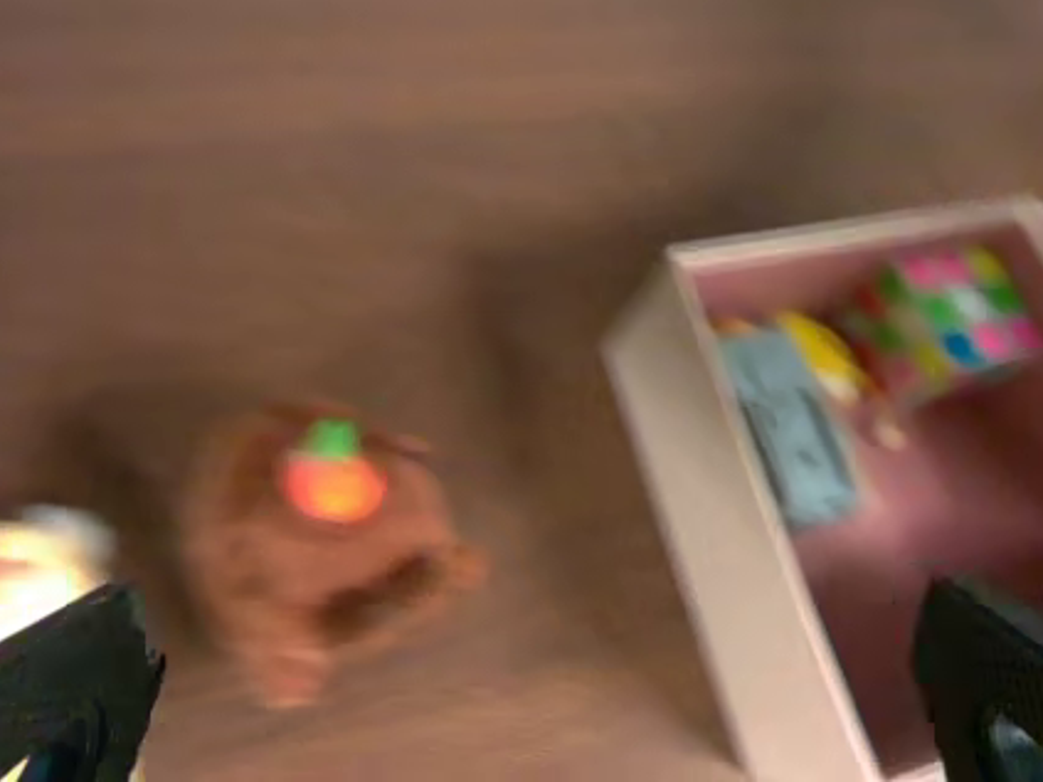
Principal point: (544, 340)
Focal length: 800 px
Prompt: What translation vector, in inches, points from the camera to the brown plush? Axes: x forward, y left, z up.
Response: (8.7, 2.5, -2.7)

